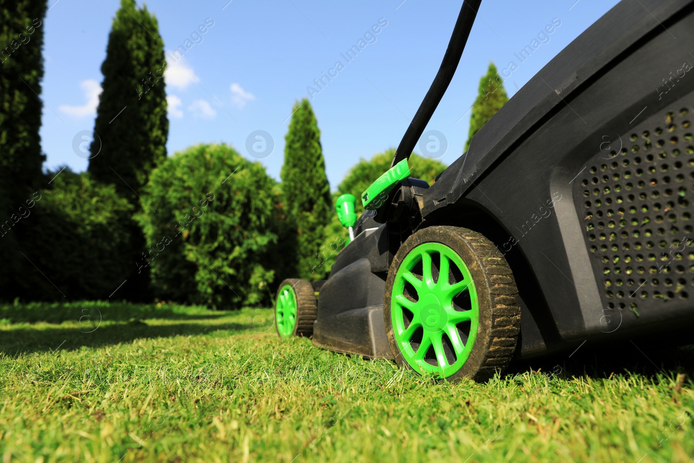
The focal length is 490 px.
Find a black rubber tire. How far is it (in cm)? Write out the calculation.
Pixel: (489, 300)
Edge pixels: (439, 226), (502, 371)
Span in pixels = √((502 - 439)² + (371 - 226)²) = 158 px
Physical span ≈ 17.7 cm
Distance from the camera = focal length × physical span / span in pixels = 490 × 17.7 / 158 = 54.9 cm
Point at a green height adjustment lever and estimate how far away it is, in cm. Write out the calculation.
Pixel: (384, 185)
Edge pixels: (364, 208), (407, 159)
Span in pixels = √((407 - 364)² + (208 - 159)²) = 65 px
Physical span ≈ 9.5 cm
Distance from the camera = focal length × physical span / span in pixels = 490 × 9.5 / 65 = 71.6 cm
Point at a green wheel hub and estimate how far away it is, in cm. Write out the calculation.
Pixel: (433, 310)
Edge pixels: (431, 242), (439, 377)
Span in pixels = √((439 - 431)² + (377 - 242)²) = 135 px
Physical span ≈ 17.4 cm
Distance from the camera = focal length × physical span / span in pixels = 490 × 17.4 / 135 = 63.2 cm
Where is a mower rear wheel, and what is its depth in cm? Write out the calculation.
Pixel: (451, 305)
Edge pixels: (432, 226), (469, 378)
Span in pixels = √((469 - 432)² + (378 - 226)²) = 156 px
Physical span ≈ 19.3 cm
Distance from the camera = focal length × physical span / span in pixels = 490 × 19.3 / 156 = 60.6 cm
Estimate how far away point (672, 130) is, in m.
0.437
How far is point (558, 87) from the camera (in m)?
0.487
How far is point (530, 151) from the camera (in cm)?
52.0
